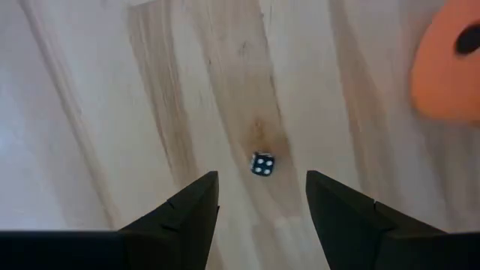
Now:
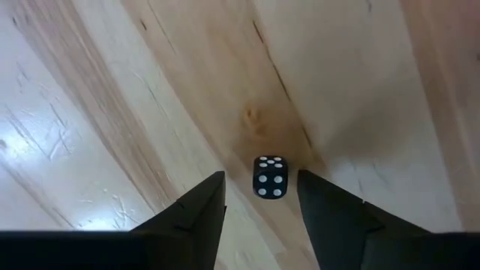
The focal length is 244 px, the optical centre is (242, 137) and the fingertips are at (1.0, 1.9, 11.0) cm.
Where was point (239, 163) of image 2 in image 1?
[243, 155]
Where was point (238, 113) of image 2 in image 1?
[250, 123]
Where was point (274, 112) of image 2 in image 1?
[271, 126]
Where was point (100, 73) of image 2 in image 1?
[173, 80]
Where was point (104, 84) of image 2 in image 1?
[173, 87]
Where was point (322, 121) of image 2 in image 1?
[296, 137]
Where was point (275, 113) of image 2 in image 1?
[271, 127]
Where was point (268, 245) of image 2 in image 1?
[249, 218]
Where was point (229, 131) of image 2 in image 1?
[242, 133]
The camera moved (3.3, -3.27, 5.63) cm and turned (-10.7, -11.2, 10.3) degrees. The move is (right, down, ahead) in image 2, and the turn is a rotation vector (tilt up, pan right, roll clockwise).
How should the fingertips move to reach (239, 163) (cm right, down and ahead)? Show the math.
Match in image 1: (243, 155)
Lens distortion: small
Corrected for the turn = (243, 155) rotated by (10.7, 11.2, -10.3) degrees = (290, 104)
Disparity in y = 104 - 163 = -59 px
Pixels from centre = 104 - 137 = -33 px
Depth = (focal length × move down - pixels from centre × move ahead) / disparity = (244 × (-3.27) - (-33) × 5.63) / (-59) = (-797.88 - (-185.79)) / (-59) = -612.09 / (-59) = 10.4 cm
Right of the camera = (x - centre x) × depth / focal length = (239 - 242) × 10.4 / 244 = -0.1 cm
Down from the camera = (y - centre y) × depth / focal length = (163 - 137) × 10.4 / 244 = 1.1 cm
From the fingertips = (right, down, depth) - fingertips = (-0.1, 1.1, 10.4) - (1.0, 1.9, 11.0) = (-1.1, -0.8, -0.6) cm
Between the fingers? yes
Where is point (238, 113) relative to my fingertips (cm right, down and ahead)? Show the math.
Match in image 1: (250, 123)
Lens distortion: small
Corrected for the turn = (250, 123) rotated by (10.7, 11.2, -10.3) degrees = (292, 70)
Disparity in x = 292 - 238 = 54 px
Pixels from centre = 292 - 242 = 50 px
Depth = (focal length × move right - pixels from centre × move ahead) / disparity = (244 × 3.3 - 50 × 5.63) / 54 = (805.2 - 281.5) / 54 = 523.7 / 54 = 9.7 cm
Right of the camera = (x - centre x) × depth / focal length = (238 - 242) × 9.7 / 244 = -0.2 cm
Down from the camera = (y - centre y) × depth / focal length = (113 - 137) × 9.7 / 244 = -1.0 cm
From the fingertips = (right, down, depth) - fingertips = (-0.2, -1.0, 9.7) - (1.0, 1.9, 11.0) = (-1.2, -2.9, -1.3) cm
Between the fingers? no
